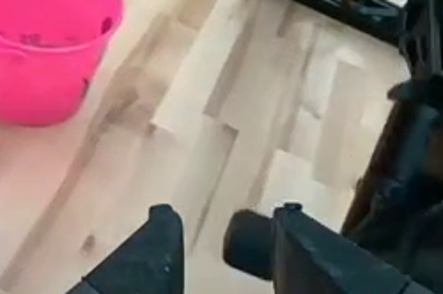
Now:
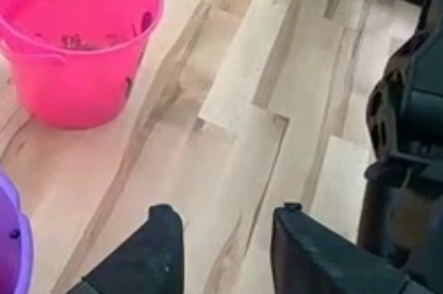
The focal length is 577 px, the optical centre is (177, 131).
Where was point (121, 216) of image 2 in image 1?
[71, 214]
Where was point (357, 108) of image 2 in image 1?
[303, 124]
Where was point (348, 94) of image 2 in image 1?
[295, 111]
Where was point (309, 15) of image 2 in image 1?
[262, 33]
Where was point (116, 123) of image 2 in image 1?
[71, 122]
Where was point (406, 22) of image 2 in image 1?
[353, 45]
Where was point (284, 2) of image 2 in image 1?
[239, 19]
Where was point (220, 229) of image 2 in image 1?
hidden
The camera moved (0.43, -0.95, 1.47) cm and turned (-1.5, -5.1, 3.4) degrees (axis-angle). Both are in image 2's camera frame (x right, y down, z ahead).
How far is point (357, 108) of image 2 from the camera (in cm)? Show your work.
Same point in image 1: (303, 124)
Lens distortion: small
Corrected for the turn = (303, 124) rotated by (1.5, 5.1, -3.4) degrees = (357, 99)
Disparity in y = 99 - 108 = -9 px, too small to triangulate
Estimated depth ~ 61.8 cm
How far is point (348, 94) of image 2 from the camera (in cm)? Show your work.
Same point in image 1: (295, 111)
Lens distortion: small
Corrected for the turn = (295, 111) rotated by (1.5, 5.1, -3.4) degrees = (348, 87)
Disparity in y = 87 - 94 = -7 px, too small to triangulate
Estimated depth ~ 63.0 cm
